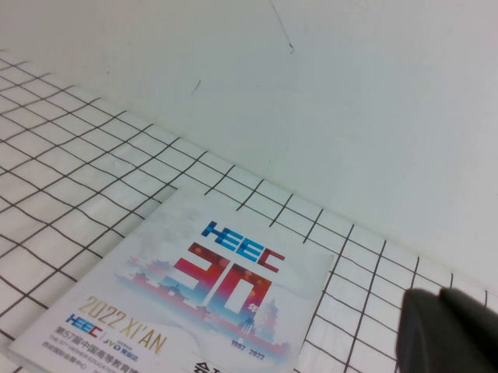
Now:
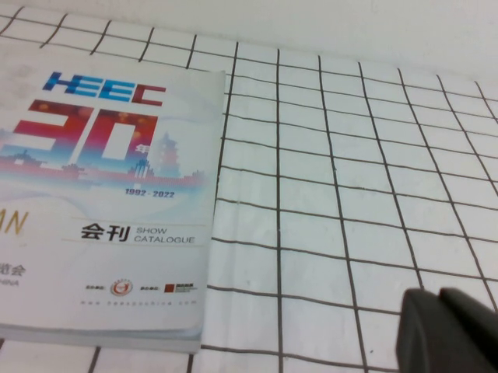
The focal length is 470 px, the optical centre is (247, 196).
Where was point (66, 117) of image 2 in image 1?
[210, 264]
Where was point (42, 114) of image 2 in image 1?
[195, 256]
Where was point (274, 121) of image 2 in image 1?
[360, 310]
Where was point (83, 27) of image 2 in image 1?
[242, 181]
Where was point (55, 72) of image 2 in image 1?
[213, 221]
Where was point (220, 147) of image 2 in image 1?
[309, 322]
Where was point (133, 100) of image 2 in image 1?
[258, 262]
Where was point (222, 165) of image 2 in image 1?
[306, 340]
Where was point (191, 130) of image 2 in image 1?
[292, 302]
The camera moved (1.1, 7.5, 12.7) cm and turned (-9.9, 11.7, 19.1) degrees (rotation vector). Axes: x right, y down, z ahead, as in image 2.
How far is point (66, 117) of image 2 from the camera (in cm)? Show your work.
Same point in image 1: (210, 264)
Lens distortion: small
Corrected for the turn = (210, 264) rotated by (9.9, -11.7, -19.1) degrees = (125, 209)
Shift in y = 209 - 117 = 92 px
Pixels from centre = 209 - 196 = 13 px
Depth = (focal length * move down - pixels from centre * move ahead) / shift = (470 * 7.5 - 13 * 12.7) / 92 = (3525 - 165.1) / 92 = 3359.9 / 92 = 36.5 cm
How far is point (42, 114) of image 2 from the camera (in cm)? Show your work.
Same point in image 1: (195, 256)
Lens distortion: small
Corrected for the turn = (195, 256) rotated by (9.9, -11.7, -19.1) degrees = (107, 207)
Shift in y = 207 - 114 = 93 px
Pixels from centre = 207 - 196 = 11 px
Depth = (focal length * move down - pixels from centre * move ahead) / shift = (470 * 7.5 - 11 * 12.7) / 93 = (3525 - 139.7) / 93 = 3385.3 / 93 = 36.4 cm
